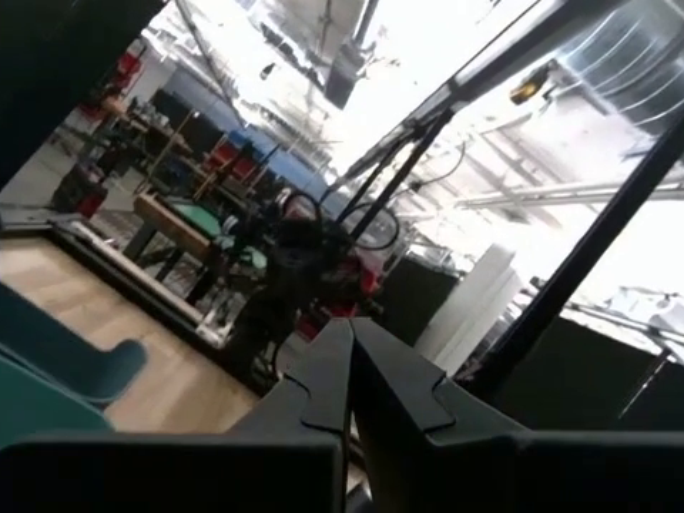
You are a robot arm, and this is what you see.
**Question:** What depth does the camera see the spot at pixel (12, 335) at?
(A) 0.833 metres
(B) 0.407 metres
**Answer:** (B) 0.407 metres

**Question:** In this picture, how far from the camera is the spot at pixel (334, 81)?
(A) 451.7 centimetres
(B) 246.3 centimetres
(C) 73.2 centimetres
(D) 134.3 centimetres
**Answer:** (A) 451.7 centimetres

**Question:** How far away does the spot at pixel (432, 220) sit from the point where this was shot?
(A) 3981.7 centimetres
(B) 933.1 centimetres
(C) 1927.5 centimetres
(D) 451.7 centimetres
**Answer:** (D) 451.7 centimetres

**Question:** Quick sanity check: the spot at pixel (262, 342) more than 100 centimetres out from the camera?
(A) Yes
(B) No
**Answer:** (B) No

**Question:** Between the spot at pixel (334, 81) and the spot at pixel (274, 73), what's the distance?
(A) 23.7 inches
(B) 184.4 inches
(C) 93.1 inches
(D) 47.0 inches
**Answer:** (A) 23.7 inches

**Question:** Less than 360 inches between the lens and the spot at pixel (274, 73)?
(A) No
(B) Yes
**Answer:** (B) Yes

